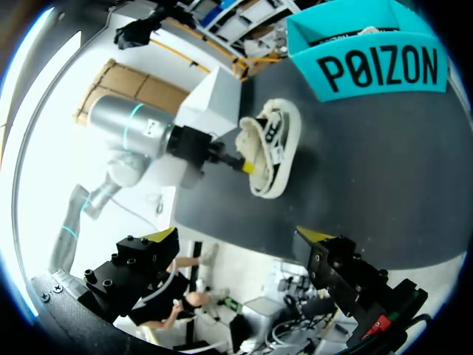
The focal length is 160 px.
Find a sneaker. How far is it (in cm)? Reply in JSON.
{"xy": [267, 140], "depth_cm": 31.0}
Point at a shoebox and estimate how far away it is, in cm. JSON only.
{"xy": [350, 73], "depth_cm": 20.0}
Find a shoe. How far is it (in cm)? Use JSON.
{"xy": [208, 259], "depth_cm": 147.4}
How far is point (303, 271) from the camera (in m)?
0.750
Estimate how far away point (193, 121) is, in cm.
54.8
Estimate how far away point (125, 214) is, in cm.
122.0
